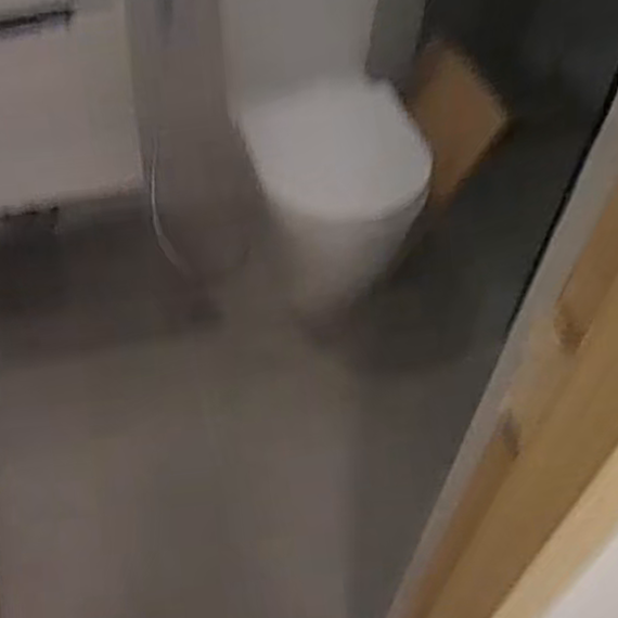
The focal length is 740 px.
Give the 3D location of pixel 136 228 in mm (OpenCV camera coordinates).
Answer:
(-469, -213, 1989)

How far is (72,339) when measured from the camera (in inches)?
76.51

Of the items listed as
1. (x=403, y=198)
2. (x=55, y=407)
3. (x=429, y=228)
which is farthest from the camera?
(x=429, y=228)

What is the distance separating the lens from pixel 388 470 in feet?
5.885

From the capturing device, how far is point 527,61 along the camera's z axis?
2016 mm

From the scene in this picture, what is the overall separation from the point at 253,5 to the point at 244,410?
955 mm

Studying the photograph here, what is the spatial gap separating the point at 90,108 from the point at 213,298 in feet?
1.848

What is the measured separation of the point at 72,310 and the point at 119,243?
222 millimetres

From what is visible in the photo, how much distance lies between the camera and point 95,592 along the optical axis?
1779 millimetres

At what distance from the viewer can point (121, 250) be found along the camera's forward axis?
1.985m

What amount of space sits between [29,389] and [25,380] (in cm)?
2.9

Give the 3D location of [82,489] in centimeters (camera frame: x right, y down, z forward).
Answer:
(-60.8, 48.4, 188.1)

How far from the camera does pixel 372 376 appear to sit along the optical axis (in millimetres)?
1826

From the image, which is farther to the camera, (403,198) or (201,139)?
(201,139)

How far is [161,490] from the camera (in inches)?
75.38

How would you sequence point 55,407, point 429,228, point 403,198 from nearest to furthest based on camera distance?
point 403,198
point 55,407
point 429,228

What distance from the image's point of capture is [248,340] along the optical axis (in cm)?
198.0

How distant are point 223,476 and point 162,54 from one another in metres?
1.078

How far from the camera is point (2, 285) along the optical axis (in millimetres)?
1871

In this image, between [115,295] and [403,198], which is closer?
[403,198]

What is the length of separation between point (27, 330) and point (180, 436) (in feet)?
1.646

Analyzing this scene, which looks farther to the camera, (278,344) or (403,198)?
(278,344)

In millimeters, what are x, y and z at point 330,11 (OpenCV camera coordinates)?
(27, -679, 1914)
